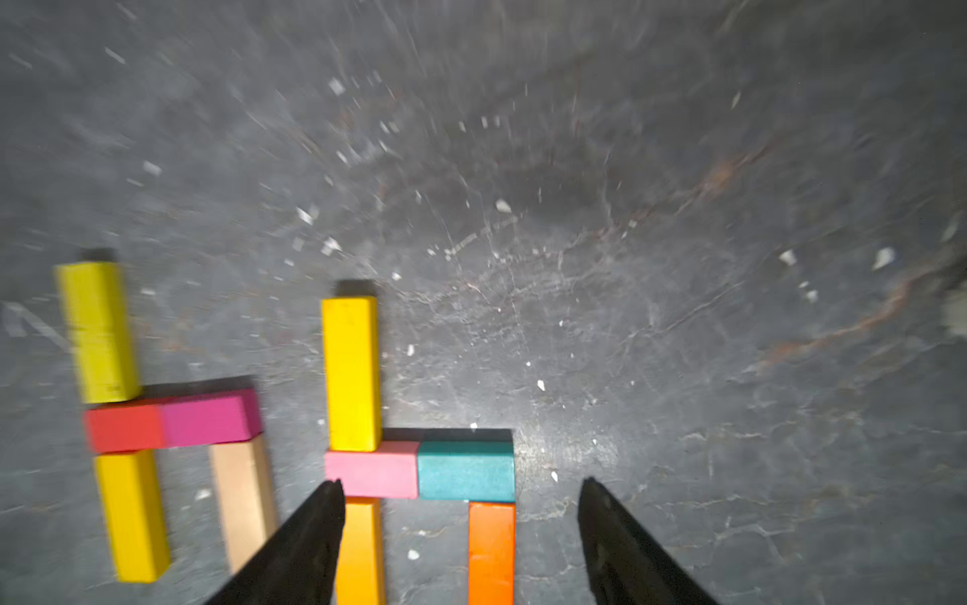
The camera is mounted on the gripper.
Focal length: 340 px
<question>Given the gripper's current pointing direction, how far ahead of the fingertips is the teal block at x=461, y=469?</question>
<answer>76 mm.</answer>
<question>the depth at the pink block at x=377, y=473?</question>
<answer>206 mm.</answer>
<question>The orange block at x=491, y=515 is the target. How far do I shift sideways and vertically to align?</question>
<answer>13 mm to the right / 111 mm down.</answer>
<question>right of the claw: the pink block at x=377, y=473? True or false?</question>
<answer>False.</answer>
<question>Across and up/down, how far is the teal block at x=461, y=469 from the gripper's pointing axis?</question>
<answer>5 mm to the left / 84 mm down.</answer>
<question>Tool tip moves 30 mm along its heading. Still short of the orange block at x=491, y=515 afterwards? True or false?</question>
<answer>True.</answer>
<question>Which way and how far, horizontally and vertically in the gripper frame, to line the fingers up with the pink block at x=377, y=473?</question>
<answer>56 mm to the left / 90 mm down.</answer>
